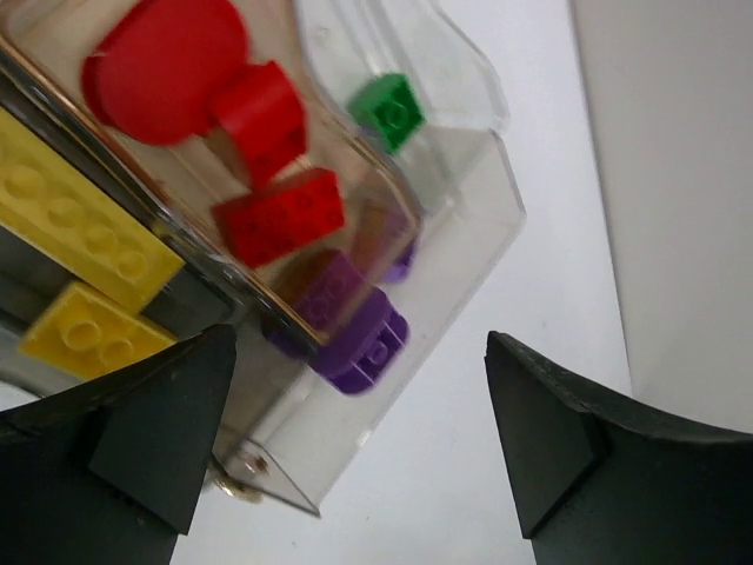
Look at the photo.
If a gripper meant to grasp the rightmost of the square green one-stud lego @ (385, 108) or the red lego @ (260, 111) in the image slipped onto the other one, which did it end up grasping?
the red lego
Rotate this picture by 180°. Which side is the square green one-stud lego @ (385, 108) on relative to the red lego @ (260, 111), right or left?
left
